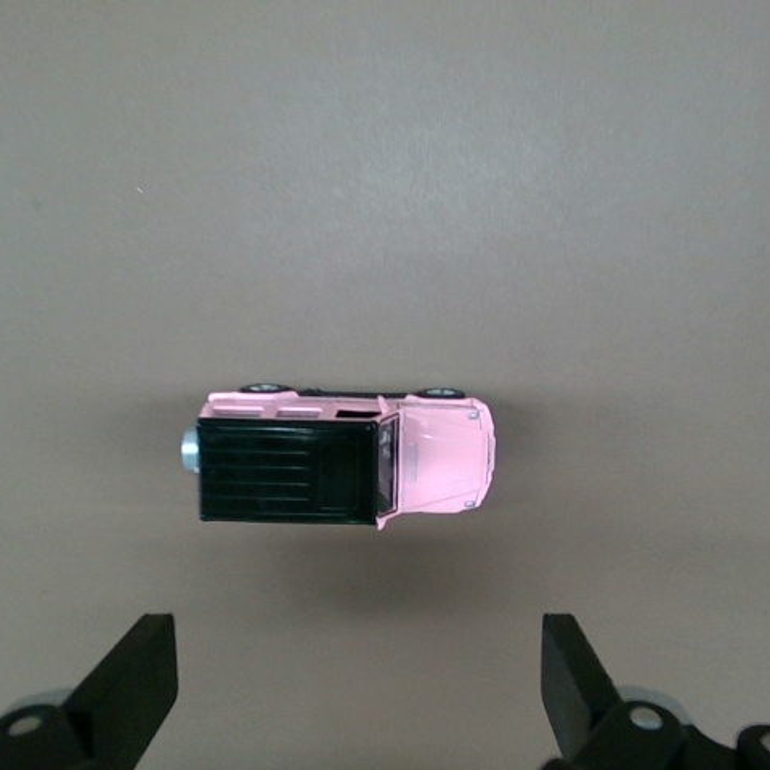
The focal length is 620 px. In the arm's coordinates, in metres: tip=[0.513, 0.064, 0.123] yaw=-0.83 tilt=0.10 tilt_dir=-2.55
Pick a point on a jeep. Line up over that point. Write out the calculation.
Jeep: pixel (348, 459)
Going straight down, the gripper lands at: (377, 507)
Gap right in the picture: about -0.011 m
Gap up in the picture: about 0.021 m
Picture right, in the arm's axes = (cos(yaw), sin(yaw)) = (cos(-0.83), sin(-0.83)) = (0.675, -0.738)
Picture up, in the arm's axes = (-sin(yaw), cos(yaw)) = (0.738, 0.675)
Move = gap right * picture right + gap up * picture up = -0.011 * (0.675, -0.738) + 0.021 * (0.738, 0.675) = (0.008, 0.022) m
Target = tip + move = (0.513, 0.064) + (0.008, 0.022) = (0.521, 0.086) m
Distance to move = sqrt(0.008^2 + 0.022^2) = 0.023 m
Lined up before moving (within 0.02 m)? 0.023 >= 0.02, so no
